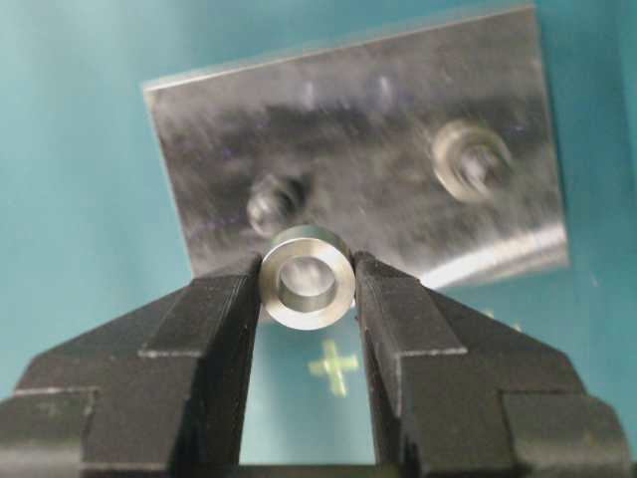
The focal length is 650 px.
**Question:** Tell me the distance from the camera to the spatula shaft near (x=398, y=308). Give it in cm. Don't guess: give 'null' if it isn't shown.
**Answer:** null

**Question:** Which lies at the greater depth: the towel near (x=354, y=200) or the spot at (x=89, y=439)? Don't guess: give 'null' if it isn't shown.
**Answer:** null

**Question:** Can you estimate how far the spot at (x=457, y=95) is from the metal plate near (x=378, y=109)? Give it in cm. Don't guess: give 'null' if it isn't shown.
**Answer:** approx. 2.9 cm

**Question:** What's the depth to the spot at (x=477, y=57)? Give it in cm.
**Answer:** approx. 23.6 cm

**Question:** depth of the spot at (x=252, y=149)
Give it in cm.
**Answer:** approx. 24.7 cm

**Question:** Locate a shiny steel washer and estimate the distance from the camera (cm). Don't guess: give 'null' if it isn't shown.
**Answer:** (x=308, y=278), 25.8 cm

